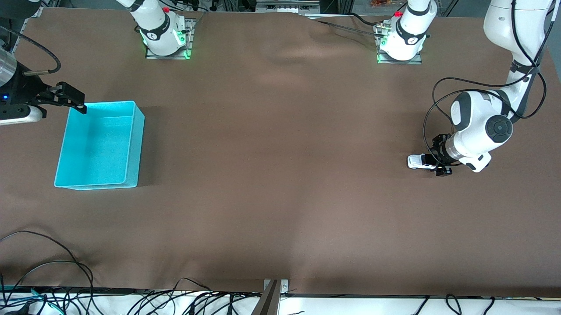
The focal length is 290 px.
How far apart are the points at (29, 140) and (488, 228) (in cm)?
177.2
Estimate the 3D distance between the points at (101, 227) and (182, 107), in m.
0.537
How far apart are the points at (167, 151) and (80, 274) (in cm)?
50.7
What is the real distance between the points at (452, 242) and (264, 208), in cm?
67.2
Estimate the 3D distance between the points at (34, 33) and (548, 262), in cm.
227.0
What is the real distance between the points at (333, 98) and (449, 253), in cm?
71.3
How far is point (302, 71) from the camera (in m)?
1.213
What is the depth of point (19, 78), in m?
0.524
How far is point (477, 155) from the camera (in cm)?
81.5
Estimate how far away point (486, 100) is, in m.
0.750
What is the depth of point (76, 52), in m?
1.259
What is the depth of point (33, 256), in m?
0.993
